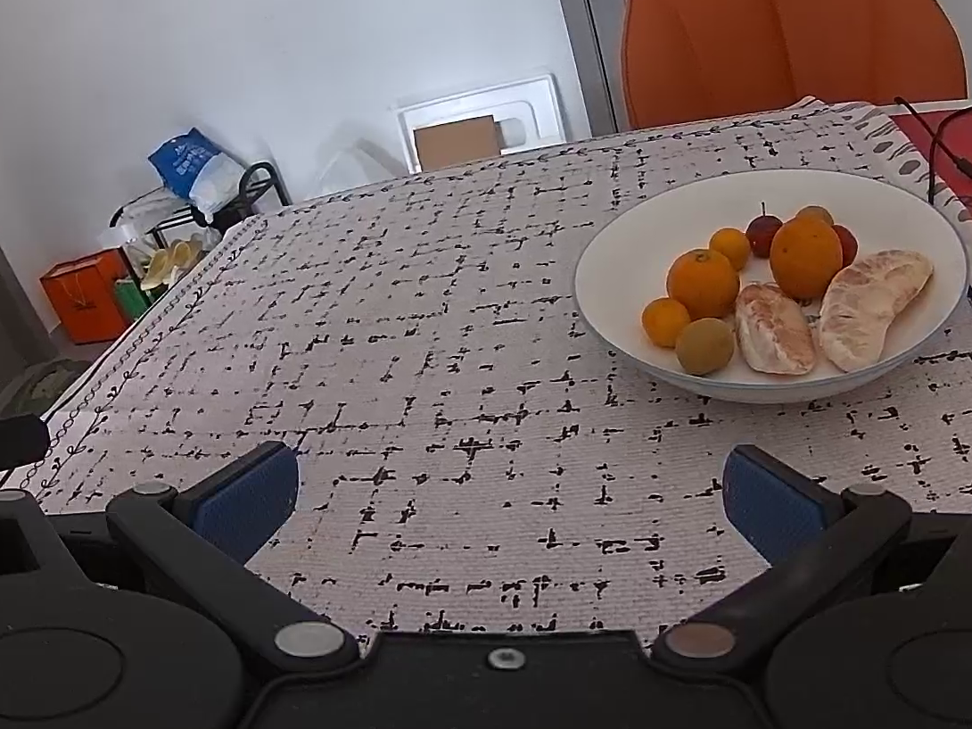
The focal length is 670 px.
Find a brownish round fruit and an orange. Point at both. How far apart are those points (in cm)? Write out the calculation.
Brownish round fruit: pixel (708, 341), depth ≈ 29.4 cm
Orange: pixel (703, 281), depth ≈ 32.3 cm
Offset across the image ≈ 2.8 cm
Depth offset = 32.3 - 29.4 = 2.9 cm
Total distance = √(offset across the image² + depth offset²) = √(2.8² + 2.9²) = 4.0 cm
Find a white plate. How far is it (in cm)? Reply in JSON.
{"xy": [623, 265], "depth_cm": 36.7}
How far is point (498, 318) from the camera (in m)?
0.401
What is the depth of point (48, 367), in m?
2.287
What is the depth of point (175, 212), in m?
1.975
